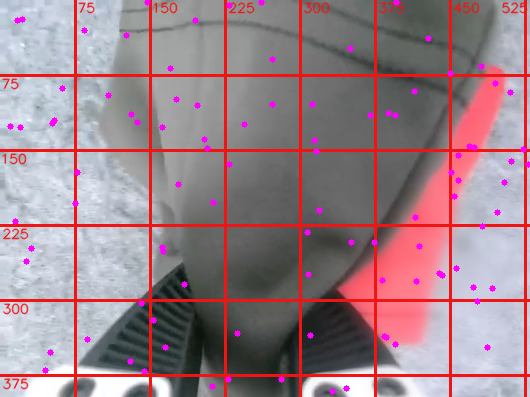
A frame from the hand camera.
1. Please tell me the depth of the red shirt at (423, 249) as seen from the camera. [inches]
Around 8.2 inches.
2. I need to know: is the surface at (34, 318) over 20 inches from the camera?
No.
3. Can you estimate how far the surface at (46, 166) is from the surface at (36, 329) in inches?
Around 4.3 inches.
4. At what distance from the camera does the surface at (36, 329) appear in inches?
Around 9.6 inches.
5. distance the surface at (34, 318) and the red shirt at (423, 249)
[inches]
Around 9.6 inches.
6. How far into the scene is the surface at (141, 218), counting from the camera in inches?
Around 8.9 inches.
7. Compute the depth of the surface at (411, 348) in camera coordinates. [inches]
Around 10.3 inches.
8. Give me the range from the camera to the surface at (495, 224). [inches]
Around 9.4 inches.
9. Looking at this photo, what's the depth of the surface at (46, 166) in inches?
Around 8.5 inches.
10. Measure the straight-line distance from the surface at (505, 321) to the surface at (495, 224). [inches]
Around 2.9 inches.
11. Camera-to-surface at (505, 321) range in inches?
Around 10.2 inches.
